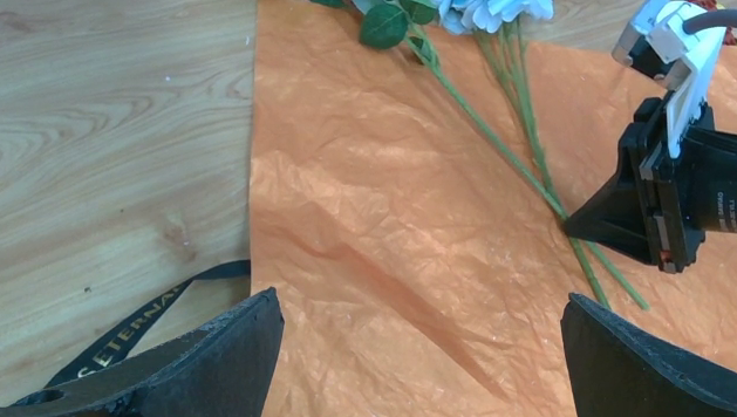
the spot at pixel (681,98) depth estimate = 25 cm
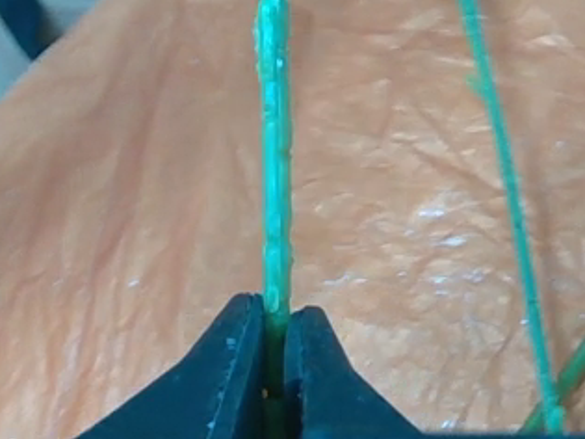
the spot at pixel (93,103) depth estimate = 37 cm
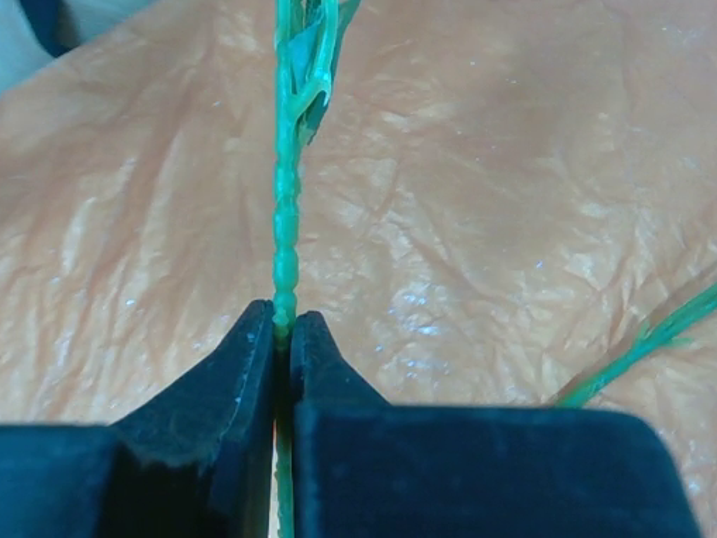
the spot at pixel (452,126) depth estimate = 27 cm
